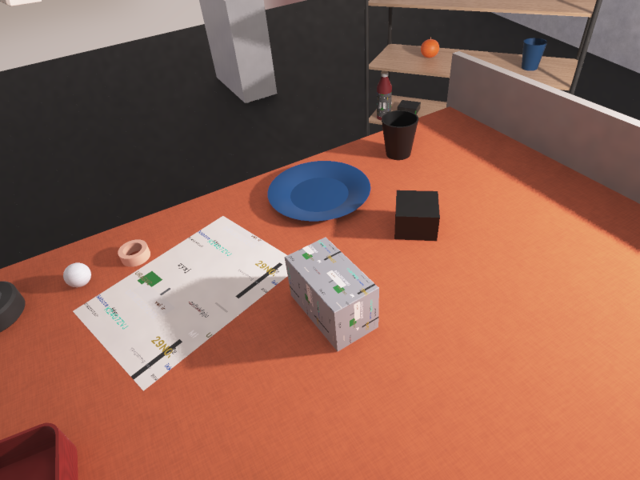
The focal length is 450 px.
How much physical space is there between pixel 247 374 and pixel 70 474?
0.721 feet

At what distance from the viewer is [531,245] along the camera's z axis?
0.738 m

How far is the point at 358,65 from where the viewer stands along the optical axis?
352.2 cm

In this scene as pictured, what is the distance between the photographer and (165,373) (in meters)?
0.608

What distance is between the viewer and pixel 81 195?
8.009 feet

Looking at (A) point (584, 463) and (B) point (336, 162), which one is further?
(B) point (336, 162)

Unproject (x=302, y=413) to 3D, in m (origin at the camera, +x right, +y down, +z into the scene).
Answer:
(-0.022, 0.210, 0.551)

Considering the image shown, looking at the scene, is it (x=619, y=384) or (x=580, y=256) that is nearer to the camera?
(x=619, y=384)

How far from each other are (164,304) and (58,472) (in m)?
0.271

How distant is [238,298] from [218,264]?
90 mm

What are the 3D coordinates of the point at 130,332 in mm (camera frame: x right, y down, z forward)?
(-277, 135, 665)

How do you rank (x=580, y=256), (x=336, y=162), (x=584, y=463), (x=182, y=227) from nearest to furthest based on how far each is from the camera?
(x=584, y=463) → (x=580, y=256) → (x=182, y=227) → (x=336, y=162)

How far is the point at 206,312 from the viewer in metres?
0.682

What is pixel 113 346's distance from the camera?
647 millimetres

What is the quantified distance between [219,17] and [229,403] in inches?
115.07

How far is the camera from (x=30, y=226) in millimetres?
2265

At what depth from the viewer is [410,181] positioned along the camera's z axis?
0.897 metres
